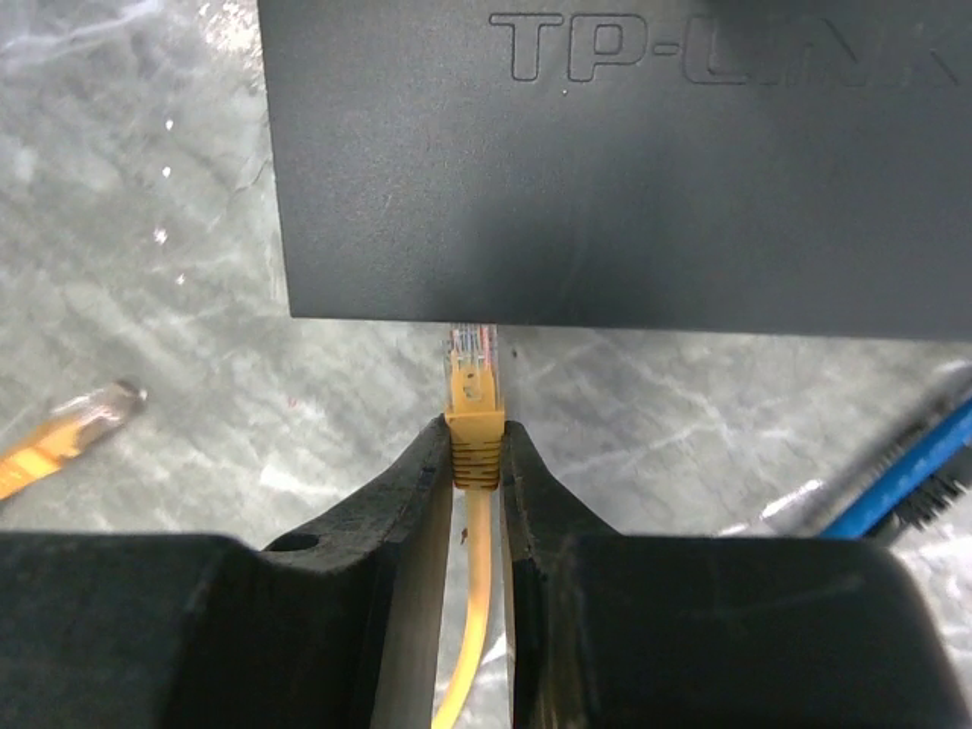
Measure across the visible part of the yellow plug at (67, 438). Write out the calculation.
Actual span ≈ 1.3 cm
Opposite edges: (52, 417), (78, 454)
Apparent span = √((78 − 52)² + (454 − 417)²) = 45 px
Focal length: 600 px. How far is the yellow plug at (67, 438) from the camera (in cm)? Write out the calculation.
Distance = focal length × actual span / apparent span = 600 × 1.3 / 45 = 17.3 cm
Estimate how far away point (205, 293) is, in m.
0.147
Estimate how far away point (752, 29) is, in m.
0.096
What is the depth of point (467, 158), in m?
0.107
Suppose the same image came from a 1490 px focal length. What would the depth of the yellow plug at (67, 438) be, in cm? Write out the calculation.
Distance = focal length × actual span / apparent span = 1490 × 1.3 / 45 = 43.0 cm
